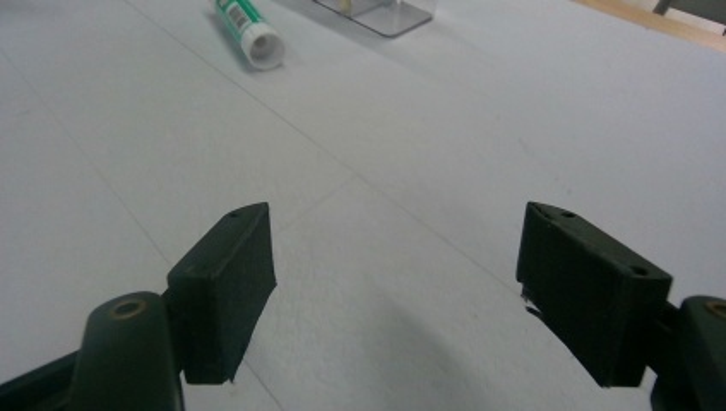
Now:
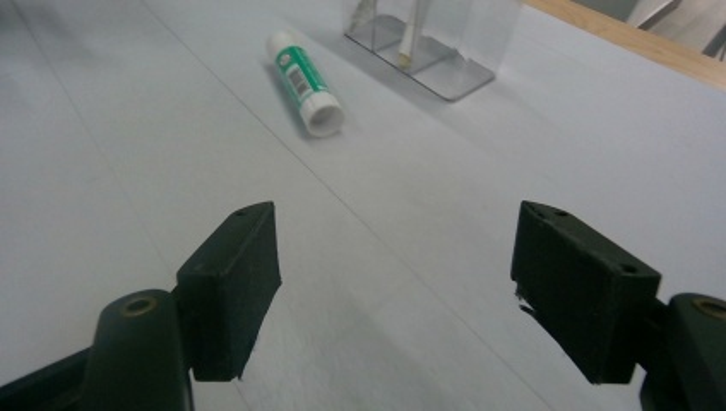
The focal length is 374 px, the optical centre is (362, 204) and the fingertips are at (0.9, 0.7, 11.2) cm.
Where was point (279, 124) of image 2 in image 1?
[222, 60]
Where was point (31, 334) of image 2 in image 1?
out of view
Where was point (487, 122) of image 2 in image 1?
[426, 54]
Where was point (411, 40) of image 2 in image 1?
out of view
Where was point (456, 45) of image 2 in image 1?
out of view
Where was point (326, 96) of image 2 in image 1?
[264, 26]
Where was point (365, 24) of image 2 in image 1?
out of view
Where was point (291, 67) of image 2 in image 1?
[231, 5]
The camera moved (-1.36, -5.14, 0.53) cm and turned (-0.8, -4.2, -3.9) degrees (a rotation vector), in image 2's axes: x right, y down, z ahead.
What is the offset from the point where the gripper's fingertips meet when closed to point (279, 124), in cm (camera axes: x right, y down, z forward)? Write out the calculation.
Same point in image 1: (222, 60)
Lens distortion: small
With the camera's turn undone = (222, 60) rotated by (0.8, 4.2, 3.9) degrees = (262, 49)
Parallax in y = 49 - 124 = -75 px
Pixels from centre = 49 - 204 = -155 px
Depth = (focal length · move down - pixels from centre · move ahead) / parallax = (374 · (-5.14) - (-155) · 0.53) / (-75) = (-1922.36 - (-82.15)) / (-75) = -1840.21 / (-75) = 24.5 cm
Right of the camera = (x - centre x) · depth / focal length = (279 - 362) · 24.5 / 374 = -5.4 cm
Down from the camera = (y - centre y) · depth / focal length = (124 - 204) · 24.5 / 374 = -5.2 cm
From the fingertips = (right, down, depth) - fingertips = (-5.4, -5.2, 24.5) - (0.9, 0.7, 11.2) = (-6.3, -5.9, 13.3) cm
Between the fingers? no
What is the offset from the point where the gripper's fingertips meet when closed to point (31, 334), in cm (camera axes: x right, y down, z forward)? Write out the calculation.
Same point in image 1: out of view, so can't triangulate
Depth ≈ 16.0 cm
Right of the camera = (x - centre x) · depth / focal length = (31 - 362) · 16.0 / 374 = -14.2 cm
Down from the camera = (y - centre y) · depth / focal length = (334 - 204) · 16.0 / 374 = 5.6 cm
From the fingertips = (right, down, depth) - fingertips = (-14.2, 5.6, 16.0) - (0.9, 0.7, 11.2) = (-15.1, 4.9, 4.8) cm
Between the fingers? no
